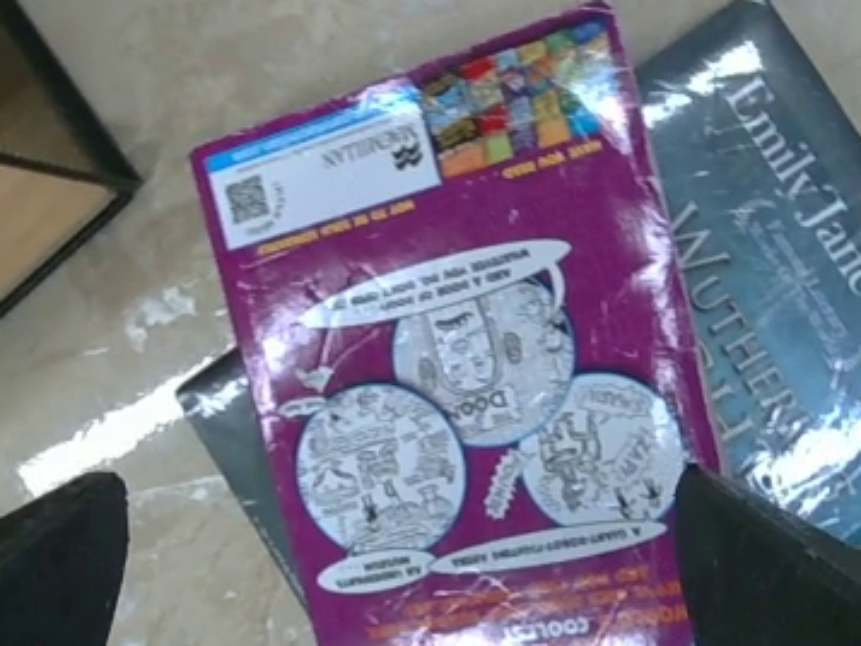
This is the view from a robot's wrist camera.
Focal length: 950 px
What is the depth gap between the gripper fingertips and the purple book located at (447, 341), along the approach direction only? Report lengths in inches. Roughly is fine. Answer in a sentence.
The fingertips would draw even with the purple book located at (447, 341) after a forward move of 4 in.

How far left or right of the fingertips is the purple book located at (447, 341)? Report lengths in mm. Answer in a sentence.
The lateral shift required before the jaws line up with the purple book located at (447, 341) is 13 mm to the right.

